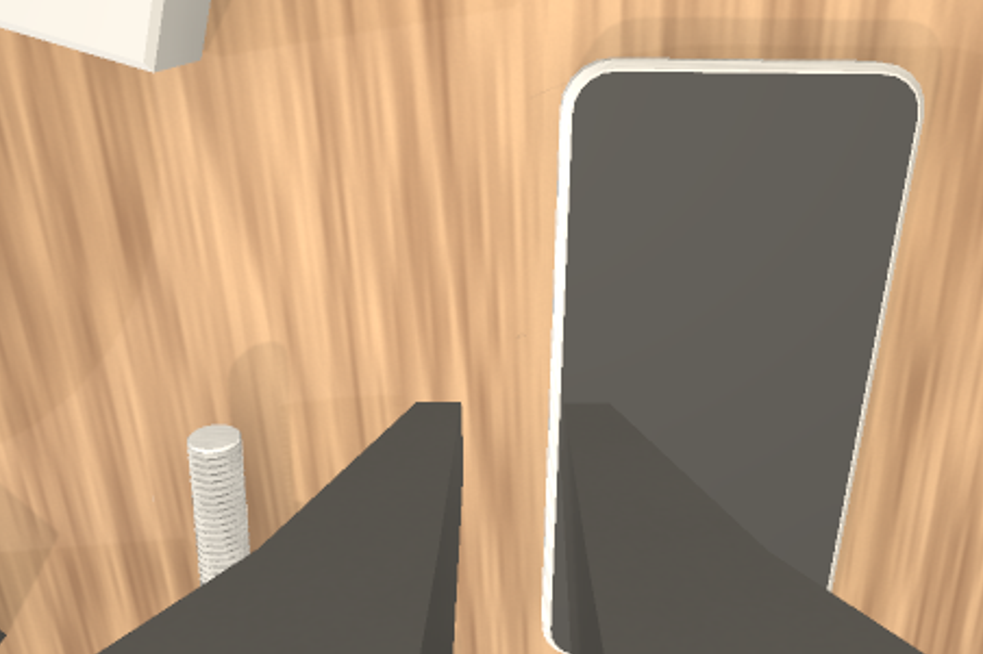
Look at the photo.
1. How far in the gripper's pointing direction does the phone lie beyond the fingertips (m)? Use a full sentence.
For the fingertips to be even with the phone, the arm must advance 0.076 m.
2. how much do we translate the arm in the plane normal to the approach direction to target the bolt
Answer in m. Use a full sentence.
Before approaching the bolt, the arm must first move 0.065 m to the left and 0.064 m down.
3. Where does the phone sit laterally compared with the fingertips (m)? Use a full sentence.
Lining my fingers up with the phone takes a sideways move of 0.046 m to the right.
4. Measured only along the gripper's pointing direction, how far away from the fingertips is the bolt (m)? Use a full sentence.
The forward offset of the bolt from the gripper's fingertips along the gripper's pointing direction is 0.060 m.
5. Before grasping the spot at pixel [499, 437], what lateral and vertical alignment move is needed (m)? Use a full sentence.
To point right at the spot at pixel [499, 437], I need to shift 0.003 m to the left and 0.060 m down.
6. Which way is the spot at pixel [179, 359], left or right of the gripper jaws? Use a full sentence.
To bring the tool in line with the spot at pixel [179, 359], nudge it left.
